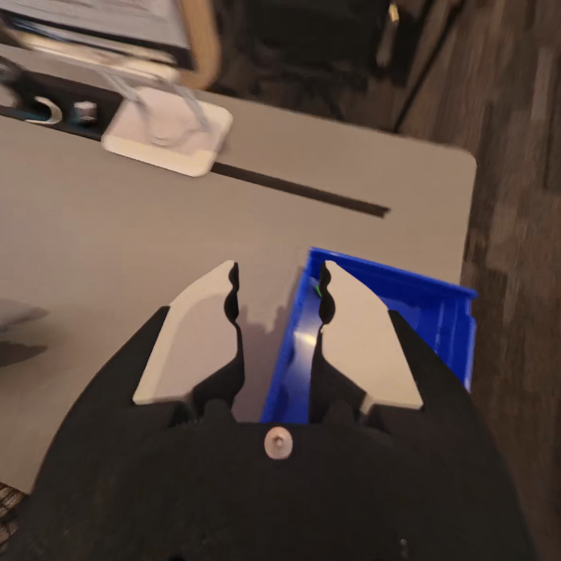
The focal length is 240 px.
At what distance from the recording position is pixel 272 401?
0.276m

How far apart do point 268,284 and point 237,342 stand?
326mm

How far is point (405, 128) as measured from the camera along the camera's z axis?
4.360 feet

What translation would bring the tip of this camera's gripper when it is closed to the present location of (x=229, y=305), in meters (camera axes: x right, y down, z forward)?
(-0.020, 0.019, -0.049)

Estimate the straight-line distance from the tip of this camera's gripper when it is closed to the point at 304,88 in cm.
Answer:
164.4

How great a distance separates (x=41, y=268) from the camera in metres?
0.419

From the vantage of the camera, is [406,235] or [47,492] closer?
[47,492]

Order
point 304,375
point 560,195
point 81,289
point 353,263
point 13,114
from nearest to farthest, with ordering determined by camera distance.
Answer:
point 353,263, point 304,375, point 81,289, point 13,114, point 560,195

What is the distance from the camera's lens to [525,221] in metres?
1.188

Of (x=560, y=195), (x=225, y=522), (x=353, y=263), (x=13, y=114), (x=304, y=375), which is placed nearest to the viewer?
(x=225, y=522)

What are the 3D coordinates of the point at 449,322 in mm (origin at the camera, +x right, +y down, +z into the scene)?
(225, 56, 314)

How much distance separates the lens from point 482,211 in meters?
1.208

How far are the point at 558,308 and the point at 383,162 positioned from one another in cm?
131.0

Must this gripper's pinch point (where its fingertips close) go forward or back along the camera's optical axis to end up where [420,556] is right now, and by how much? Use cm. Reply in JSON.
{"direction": "back", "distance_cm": 10.7}

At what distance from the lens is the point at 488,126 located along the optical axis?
1.318 m

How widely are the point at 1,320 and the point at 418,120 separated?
1852 mm

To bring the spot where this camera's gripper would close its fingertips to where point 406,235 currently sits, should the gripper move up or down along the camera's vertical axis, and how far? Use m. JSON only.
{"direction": "up", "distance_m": 0.071}

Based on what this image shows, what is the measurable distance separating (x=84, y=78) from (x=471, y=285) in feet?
5.074

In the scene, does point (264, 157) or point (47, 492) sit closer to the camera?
point (47, 492)

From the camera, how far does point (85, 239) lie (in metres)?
0.429

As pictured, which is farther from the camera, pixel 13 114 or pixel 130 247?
pixel 13 114

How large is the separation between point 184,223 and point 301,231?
8.42 inches

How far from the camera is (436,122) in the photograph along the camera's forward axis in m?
1.334

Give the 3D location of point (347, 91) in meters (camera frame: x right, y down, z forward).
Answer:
(0.390, -1.101, 1.374)

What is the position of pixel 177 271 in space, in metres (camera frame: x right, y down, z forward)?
(-0.181, -0.015, 0.412)

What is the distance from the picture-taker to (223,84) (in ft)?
4.566

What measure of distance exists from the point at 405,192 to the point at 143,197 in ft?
1.606
